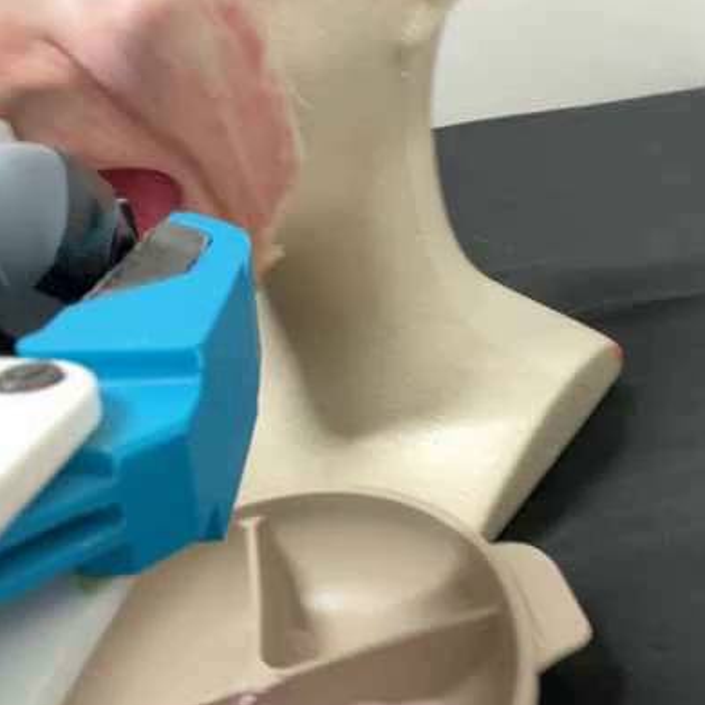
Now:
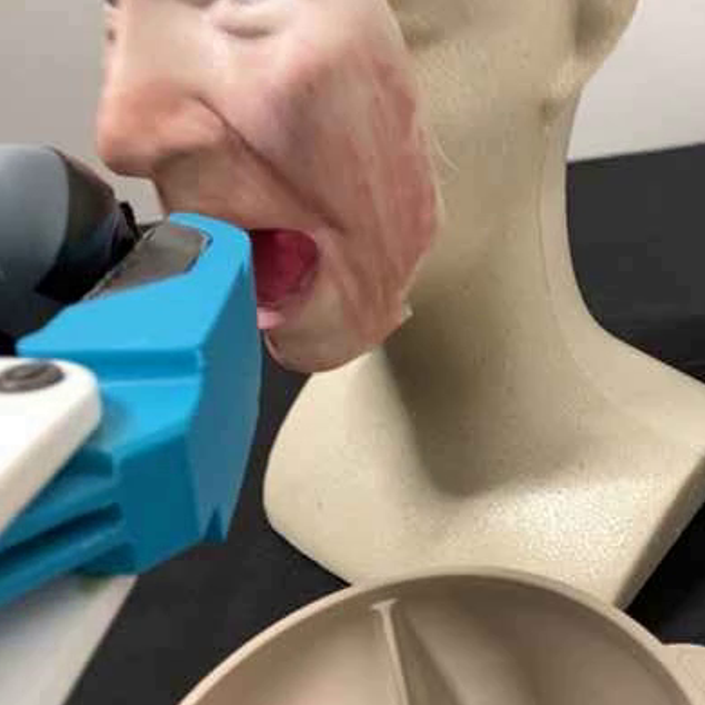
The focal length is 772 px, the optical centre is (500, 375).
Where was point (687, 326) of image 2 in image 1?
[589, 274]
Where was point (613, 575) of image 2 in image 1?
[478, 493]
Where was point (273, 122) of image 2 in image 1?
[123, 62]
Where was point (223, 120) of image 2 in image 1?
[73, 61]
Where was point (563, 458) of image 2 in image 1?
[439, 390]
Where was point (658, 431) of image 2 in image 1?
[528, 364]
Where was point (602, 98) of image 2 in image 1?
[530, 53]
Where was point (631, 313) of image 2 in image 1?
[539, 263]
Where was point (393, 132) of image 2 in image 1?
[242, 73]
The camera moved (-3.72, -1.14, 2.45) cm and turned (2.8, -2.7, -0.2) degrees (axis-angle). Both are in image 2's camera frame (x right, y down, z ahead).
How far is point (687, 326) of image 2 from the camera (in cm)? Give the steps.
Same point in image 1: (589, 274)
Lens distortion: small
Corrected for the turn = (589, 274) rotated by (-2.8, 2.7, 0.2) degrees = (626, 312)
Parallax in x = 626 - 687 = -61 px
Pixels from centre = 626 - 500 = 126 px
Depth = (focal length · move right - pixels from centre · move ahead) / parallax = (772 · (-3.72) - 126 · 2.45) / (-61) = (-2871.84 - 308.7) / (-61) = -3180.54 / (-61) = 52.1 cm
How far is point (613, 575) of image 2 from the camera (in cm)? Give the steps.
Same point in image 1: (478, 493)
Lens distortion: small
Corrected for the turn = (478, 493) rotated by (-2.8, 2.7, 0.2) degrees = (514, 532)
Parallax in x = 514 - 613 = -99 px
Pixels from centre = 514 - 500 = 14 px
Depth = (focal length · move right - pixels from centre · move ahead) / parallax = (772 · (-3.72) - 14 · 2.45) / (-99) = (-2871.84 - 34.3) / (-99) = -2906.14 / (-99) = 29.4 cm
